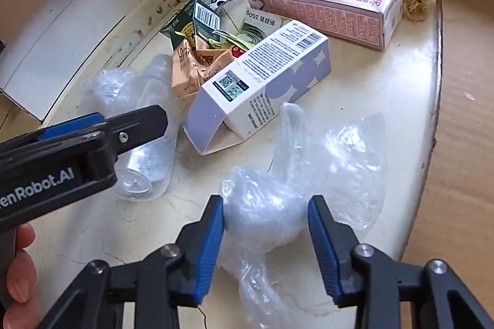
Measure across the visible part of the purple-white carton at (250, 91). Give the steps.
Physical size ~ 10.8 cm
Endpoints: (189, 138), (326, 36)
Size in the image = sqrt((326 - 189)**2 + (138 - 36)**2) = 171 px
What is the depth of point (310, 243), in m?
0.126
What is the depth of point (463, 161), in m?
0.113
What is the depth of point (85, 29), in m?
0.221
